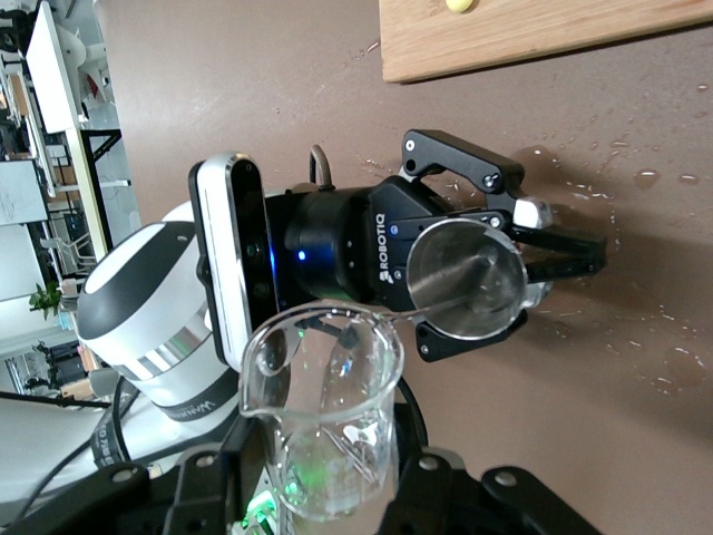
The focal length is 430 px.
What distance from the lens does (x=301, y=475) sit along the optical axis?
141mm

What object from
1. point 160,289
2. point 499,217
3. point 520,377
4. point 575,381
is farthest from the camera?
point 520,377

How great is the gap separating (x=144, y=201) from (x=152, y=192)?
0.354 feet

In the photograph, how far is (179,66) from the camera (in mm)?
718

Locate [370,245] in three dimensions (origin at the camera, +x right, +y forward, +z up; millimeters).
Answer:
(6, 219, 12)

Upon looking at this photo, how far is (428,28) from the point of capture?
0.293 m

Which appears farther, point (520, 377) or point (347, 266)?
point (520, 377)

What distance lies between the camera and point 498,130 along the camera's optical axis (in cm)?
28.8

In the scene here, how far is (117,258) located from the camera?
0.860 feet

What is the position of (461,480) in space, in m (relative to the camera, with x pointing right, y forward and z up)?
(0.027, 0.114, -0.056)

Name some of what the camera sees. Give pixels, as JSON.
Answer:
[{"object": "beaker", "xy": [330, 412]}]

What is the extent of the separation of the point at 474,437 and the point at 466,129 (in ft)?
0.836

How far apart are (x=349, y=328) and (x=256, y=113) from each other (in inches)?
18.61

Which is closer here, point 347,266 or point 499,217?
point 499,217

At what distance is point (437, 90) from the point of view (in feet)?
1.047

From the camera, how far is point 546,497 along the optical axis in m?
0.100

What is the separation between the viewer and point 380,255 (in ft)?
0.712

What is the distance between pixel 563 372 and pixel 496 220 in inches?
6.50
